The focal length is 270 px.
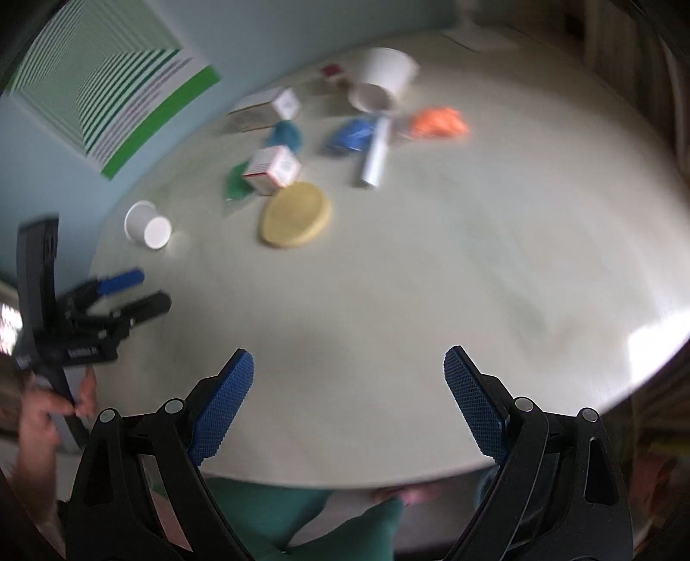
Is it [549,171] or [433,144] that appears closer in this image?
[549,171]

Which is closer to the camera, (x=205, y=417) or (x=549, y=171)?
(x=205, y=417)

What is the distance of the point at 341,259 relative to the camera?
227 millimetres

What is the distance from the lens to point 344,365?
0.194 m

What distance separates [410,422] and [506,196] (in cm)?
20.0

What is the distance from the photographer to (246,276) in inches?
10.13

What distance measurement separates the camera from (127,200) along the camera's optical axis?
54.5 cm

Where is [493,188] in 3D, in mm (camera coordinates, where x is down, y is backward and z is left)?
(-83, -200, -131)

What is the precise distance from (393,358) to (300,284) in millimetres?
103

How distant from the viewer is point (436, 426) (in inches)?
6.14

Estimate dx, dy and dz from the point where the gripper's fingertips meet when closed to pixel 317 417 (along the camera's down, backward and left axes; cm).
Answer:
(6.9, -5.7, 2.5)

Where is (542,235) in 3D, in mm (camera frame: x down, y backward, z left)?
(-38, -172, -161)

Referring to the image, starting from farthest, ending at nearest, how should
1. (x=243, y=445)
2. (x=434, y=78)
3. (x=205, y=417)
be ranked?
(x=434, y=78) → (x=243, y=445) → (x=205, y=417)

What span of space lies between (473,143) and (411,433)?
27.0 centimetres

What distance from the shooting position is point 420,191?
223mm

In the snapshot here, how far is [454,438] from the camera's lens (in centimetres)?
14.9

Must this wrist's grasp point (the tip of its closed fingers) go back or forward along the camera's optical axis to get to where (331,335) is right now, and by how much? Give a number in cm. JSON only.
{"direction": "forward", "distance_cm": 7.7}

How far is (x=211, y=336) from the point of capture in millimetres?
249

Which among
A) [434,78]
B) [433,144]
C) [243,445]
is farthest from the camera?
[434,78]

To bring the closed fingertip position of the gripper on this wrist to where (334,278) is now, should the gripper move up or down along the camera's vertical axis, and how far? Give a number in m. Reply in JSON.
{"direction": "up", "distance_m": 0.039}

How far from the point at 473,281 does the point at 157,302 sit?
9.39 inches

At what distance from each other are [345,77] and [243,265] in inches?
12.28

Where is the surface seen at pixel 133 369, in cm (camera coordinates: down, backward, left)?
(13.4, -28.9, 32.7)

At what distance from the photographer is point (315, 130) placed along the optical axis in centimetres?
30.9

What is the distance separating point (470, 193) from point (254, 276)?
8.66 inches

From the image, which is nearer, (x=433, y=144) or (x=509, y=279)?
(x=509, y=279)

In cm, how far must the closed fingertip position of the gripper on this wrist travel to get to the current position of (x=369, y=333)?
6.9
